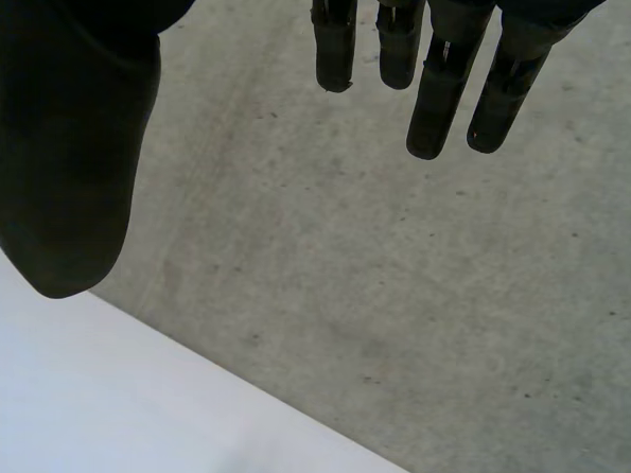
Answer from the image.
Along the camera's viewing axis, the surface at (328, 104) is 0.67 meters out.
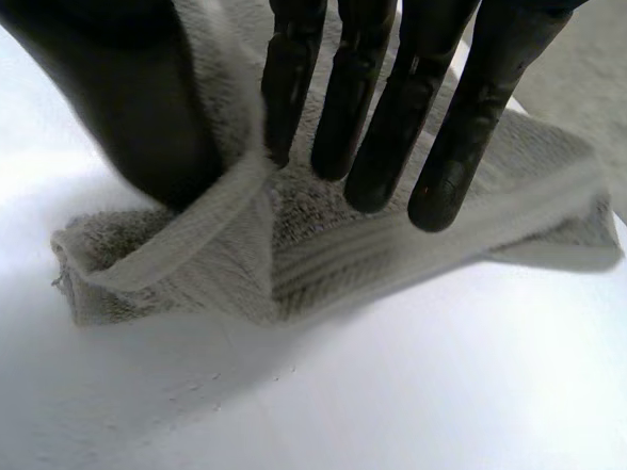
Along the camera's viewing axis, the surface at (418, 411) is 0.27 meters out.
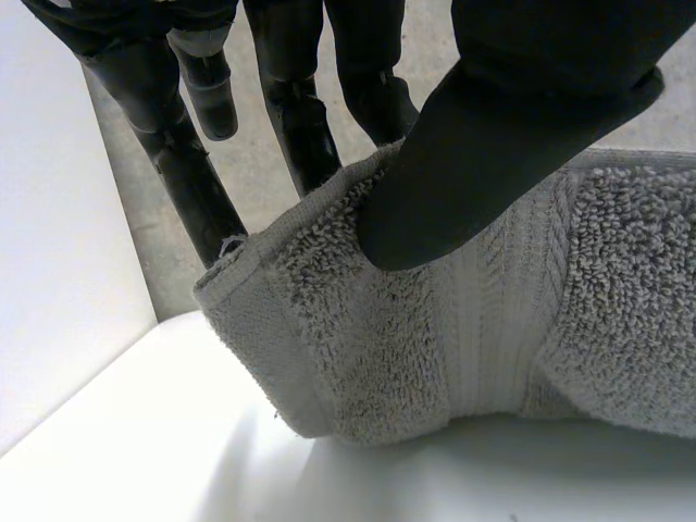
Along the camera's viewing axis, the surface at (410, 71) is 0.60 meters out.
